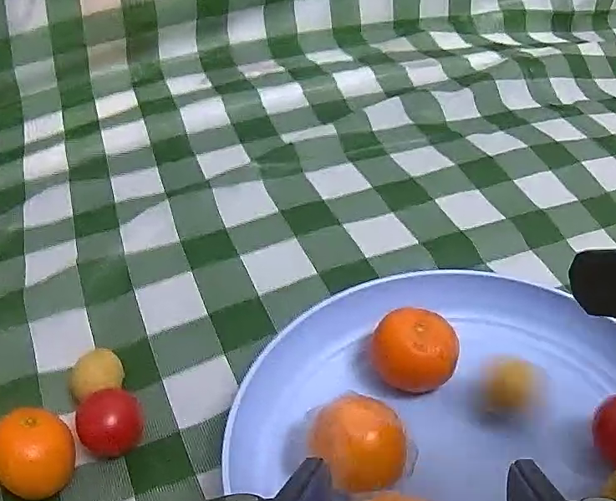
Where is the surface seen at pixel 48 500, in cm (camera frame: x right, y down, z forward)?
(-11.4, 10.0, 23.1)

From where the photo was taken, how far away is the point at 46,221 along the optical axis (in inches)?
14.36

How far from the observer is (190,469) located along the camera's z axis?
0.801ft

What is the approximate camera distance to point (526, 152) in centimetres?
40.7

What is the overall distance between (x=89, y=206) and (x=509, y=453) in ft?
0.929

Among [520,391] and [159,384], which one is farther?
[159,384]

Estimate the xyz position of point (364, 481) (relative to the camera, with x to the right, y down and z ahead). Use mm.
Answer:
(18, 82, 210)

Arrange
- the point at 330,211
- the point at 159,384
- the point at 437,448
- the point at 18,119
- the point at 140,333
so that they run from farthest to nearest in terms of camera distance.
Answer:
the point at 18,119 > the point at 330,211 > the point at 140,333 > the point at 159,384 > the point at 437,448

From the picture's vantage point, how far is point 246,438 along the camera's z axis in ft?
0.757

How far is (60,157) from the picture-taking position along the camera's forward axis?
0.416 meters

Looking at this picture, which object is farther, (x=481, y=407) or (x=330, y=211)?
(x=330, y=211)

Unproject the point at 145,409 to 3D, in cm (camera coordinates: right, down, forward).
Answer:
(-7.6, 7.0, 27.0)

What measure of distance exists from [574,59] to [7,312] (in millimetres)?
497

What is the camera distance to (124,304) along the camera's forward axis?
31.3 centimetres

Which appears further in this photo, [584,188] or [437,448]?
[584,188]

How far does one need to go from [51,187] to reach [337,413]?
27.1cm

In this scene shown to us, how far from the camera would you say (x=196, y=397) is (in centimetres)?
27.3

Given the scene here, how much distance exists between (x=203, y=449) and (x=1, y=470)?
0.088 metres

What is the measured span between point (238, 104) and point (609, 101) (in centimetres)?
31.3

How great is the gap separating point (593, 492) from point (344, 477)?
0.103 m

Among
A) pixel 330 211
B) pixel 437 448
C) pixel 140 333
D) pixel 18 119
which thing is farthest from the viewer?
pixel 18 119

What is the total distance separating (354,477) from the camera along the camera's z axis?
0.210 metres

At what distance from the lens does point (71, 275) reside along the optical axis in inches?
12.88
